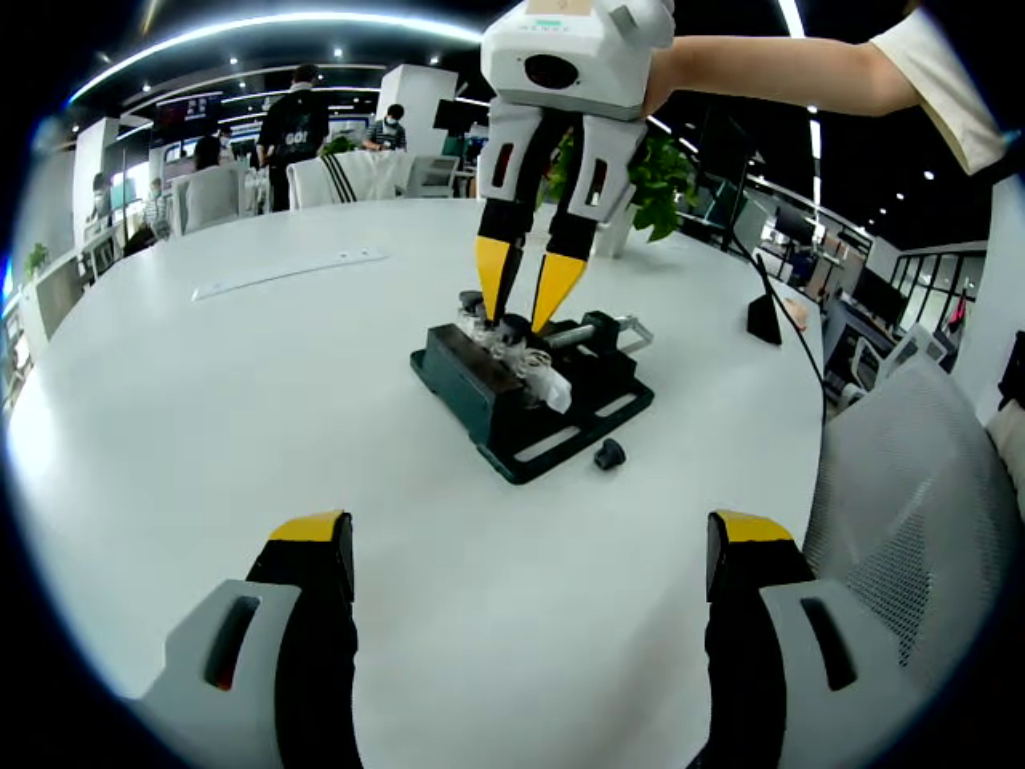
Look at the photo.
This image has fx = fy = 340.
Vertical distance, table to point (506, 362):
4.5 cm
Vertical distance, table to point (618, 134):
18.5 cm
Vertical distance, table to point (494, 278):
9.1 cm
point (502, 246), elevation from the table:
11.0 cm
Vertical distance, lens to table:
15.7 cm
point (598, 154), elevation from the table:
17.1 cm
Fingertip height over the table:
4.5 cm
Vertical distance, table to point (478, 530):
0.0 cm
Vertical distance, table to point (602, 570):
0.0 cm
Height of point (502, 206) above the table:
13.2 cm
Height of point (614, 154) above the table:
17.4 cm
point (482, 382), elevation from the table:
4.2 cm
